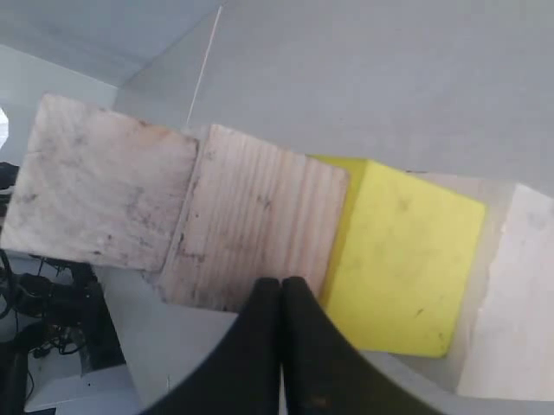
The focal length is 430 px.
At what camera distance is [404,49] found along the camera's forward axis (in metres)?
0.349

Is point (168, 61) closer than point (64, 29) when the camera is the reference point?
Yes

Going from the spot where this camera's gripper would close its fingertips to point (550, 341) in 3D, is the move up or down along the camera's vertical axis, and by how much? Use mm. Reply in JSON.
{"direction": "down", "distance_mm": 29}

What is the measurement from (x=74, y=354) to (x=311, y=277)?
132.2 centimetres

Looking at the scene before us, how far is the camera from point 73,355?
48.39 inches

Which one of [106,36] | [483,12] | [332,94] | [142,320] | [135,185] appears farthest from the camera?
[106,36]

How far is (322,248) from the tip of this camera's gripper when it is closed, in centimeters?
2.4

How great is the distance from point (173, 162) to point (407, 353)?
4.08 inches

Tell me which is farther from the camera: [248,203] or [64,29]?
[64,29]

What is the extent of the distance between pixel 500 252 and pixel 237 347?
0.379 feet

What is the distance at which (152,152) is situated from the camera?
0.113m

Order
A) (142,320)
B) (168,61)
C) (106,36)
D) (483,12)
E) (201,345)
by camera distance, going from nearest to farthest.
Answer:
(483,12) → (201,345) → (142,320) → (168,61) → (106,36)

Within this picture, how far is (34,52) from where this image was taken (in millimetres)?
1688

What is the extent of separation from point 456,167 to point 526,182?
0.047m

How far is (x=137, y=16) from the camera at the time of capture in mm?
1042

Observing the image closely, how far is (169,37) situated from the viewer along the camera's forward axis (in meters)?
1.120

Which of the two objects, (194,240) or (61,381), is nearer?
(194,240)

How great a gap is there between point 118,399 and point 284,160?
3.839ft

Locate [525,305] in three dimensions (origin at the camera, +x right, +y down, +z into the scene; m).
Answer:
(0.096, 0.045, 0.166)

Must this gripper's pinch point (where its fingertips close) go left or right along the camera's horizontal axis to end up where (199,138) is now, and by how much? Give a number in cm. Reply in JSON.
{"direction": "left", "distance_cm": 2.3}

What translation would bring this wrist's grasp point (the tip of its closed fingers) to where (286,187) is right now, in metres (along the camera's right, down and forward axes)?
(0.002, -0.034, 0.005)

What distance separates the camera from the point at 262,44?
0.614m

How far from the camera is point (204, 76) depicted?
81.8 cm

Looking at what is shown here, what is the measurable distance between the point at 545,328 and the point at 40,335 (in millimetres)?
1351

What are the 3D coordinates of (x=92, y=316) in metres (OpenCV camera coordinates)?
(-0.478, 0.332, 1.121)

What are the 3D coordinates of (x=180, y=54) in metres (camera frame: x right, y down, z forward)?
(-0.233, -0.333, 1.050)

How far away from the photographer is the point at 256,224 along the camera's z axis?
0.401ft
